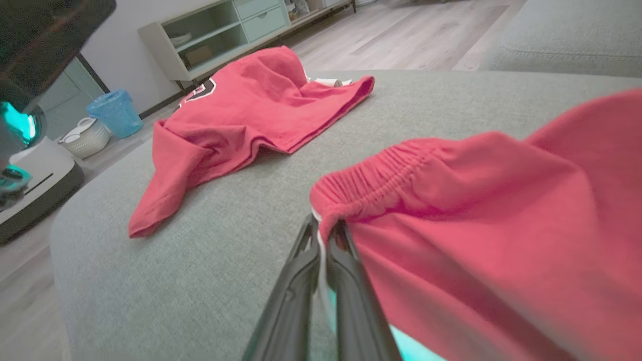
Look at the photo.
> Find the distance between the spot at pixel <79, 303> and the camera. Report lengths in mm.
199 millimeters
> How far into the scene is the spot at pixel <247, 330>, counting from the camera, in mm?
135 millimeters
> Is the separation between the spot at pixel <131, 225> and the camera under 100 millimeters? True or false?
False
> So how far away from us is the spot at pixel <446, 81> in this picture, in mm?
268 millimeters
